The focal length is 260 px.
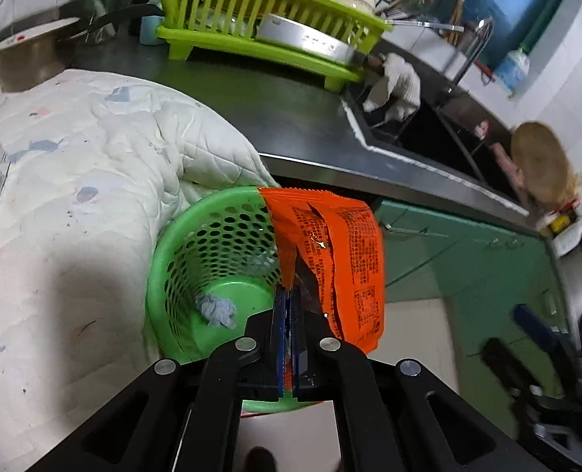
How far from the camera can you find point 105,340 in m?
0.133

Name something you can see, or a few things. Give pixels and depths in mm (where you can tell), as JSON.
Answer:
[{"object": "orange snack wrapper", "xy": [335, 258], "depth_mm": 133}, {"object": "crumpled grey-blue paper ball", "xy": [216, 311], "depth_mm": 436}, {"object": "white quilted cloth", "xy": [54, 216]}, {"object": "green mesh waste basket", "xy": [184, 250]}]

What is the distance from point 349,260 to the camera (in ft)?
0.451

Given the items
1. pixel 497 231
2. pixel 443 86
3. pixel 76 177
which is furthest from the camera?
pixel 443 86

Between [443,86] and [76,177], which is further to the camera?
[443,86]

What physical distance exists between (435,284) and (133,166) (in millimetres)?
1064

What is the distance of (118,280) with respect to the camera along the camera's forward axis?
16.0 centimetres

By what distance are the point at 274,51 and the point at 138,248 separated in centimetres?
36.4

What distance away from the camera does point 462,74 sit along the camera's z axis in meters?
0.571

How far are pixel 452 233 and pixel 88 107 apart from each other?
724mm

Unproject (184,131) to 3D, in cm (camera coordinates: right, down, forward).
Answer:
(-11.6, -11.4, 25.0)

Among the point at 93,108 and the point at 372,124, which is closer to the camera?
the point at 93,108

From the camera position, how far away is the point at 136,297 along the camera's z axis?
0.175 m

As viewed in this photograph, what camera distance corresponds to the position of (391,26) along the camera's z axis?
0.306 m

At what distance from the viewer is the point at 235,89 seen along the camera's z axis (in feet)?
1.120

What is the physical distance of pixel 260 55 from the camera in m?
0.358

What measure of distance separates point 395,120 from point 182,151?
1.259ft

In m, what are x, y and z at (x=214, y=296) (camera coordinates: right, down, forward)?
(-0.143, 0.114, 0.464)
